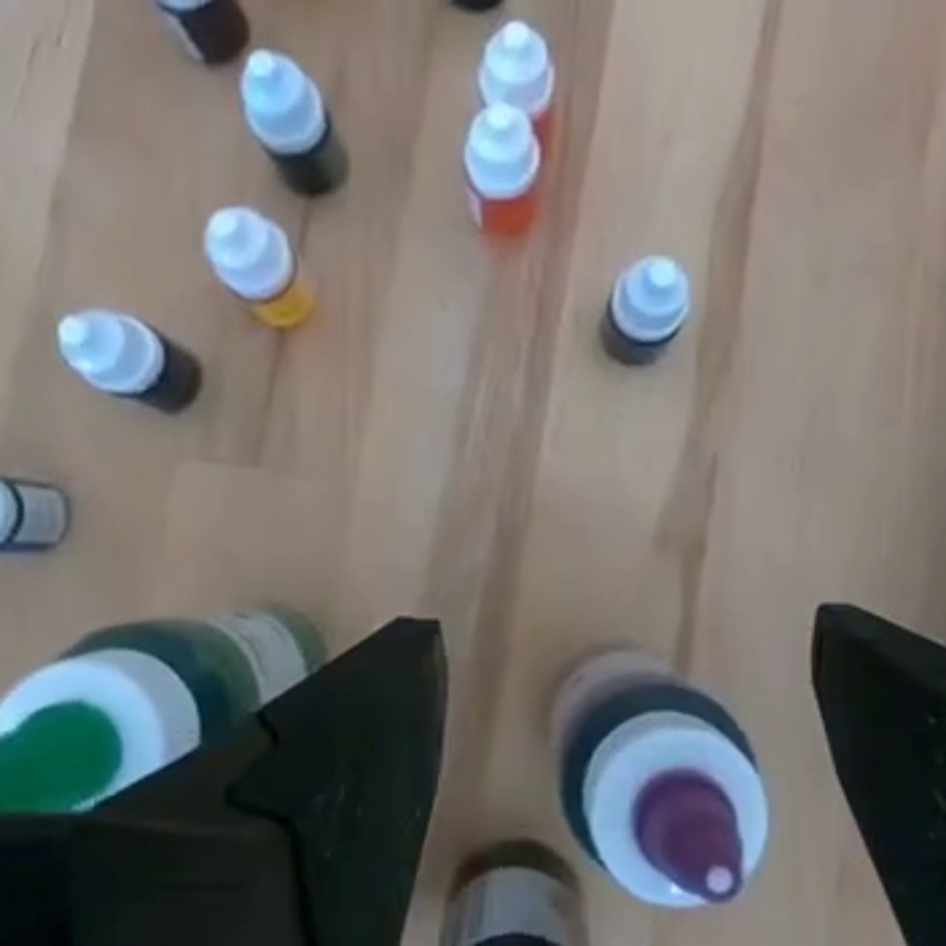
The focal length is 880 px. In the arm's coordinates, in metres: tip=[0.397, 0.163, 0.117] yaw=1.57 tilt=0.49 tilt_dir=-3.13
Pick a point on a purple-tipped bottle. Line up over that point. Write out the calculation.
Purple-tipped bottle: pixel (659, 788)
Spot straight below the gripper: (594, 618)
Offset right in the image ≈ 0.006 m
Offset up in the image ≈ -0.023 m
Image right, in the arm's axes = (cos(yaw), sin(yaw)) = (cos(1.57), sin(1.57)) = (0.001, 1.000)
Image up, in the arm's axes = (-sin(yaw), cos(yaw)) = (-1.000, 0.001)
Move = offset right × image right + offset up × image up = 0.006 × (0.001, 1.000) + (-0.023) × (-1.000, 0.001) = (0.023, 0.006) m
Goal = tip + move = (0.397, 0.163) + (0.023, 0.006) = (0.420, 0.169) m
Length of the move = √(0.023² + 0.006²) = 0.024 m
Lined up before moving (within 0.02 m)? 0.024 ≥ 0.02, so no
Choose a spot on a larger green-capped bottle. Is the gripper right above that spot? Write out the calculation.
Larger green-capped bottle: pixel (116, 713)
Spot straight below the gripper: (594, 618)
Offset right in the image ≈ -0.075 m
Offset up in the image ≈ -0.013 m
Image right, in the arm's axes = (cos(yaw), sin(yaw)) = (cos(1.57), sin(1.57)) = (0.001, 1.000)
Image up, in the arm's axes = (-sin(yaw), cos(yaw)) = (-1.000, 0.001)
Move = offset right × image right + offset up × image up = -0.075 × (0.001, 1.000) + (-0.013) × (-1.000, 0.001) = (0.013, -0.075) m
Goal = tip + move = (0.397, 0.163) + (0.013, -0.075) = (0.410, 0.088) m
Length of the move = √(0.013² + (-0.075)²) = 0.076 m
Lined up (within 0.02 m)? 0.076 ≥ 0.02, so no
